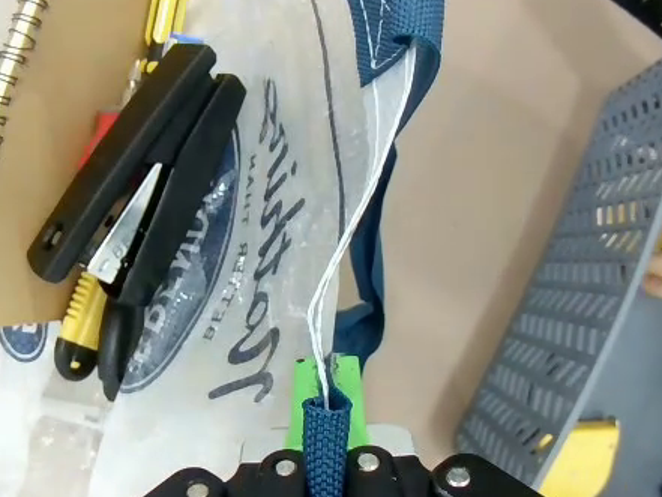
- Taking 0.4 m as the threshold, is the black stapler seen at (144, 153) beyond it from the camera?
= no
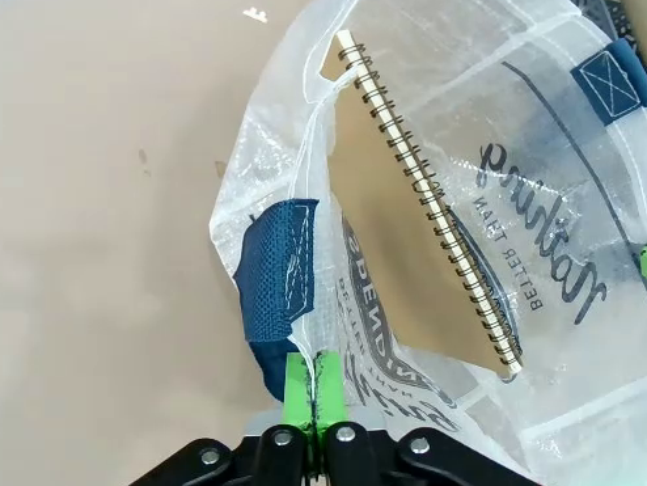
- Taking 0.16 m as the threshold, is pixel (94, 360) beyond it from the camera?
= yes
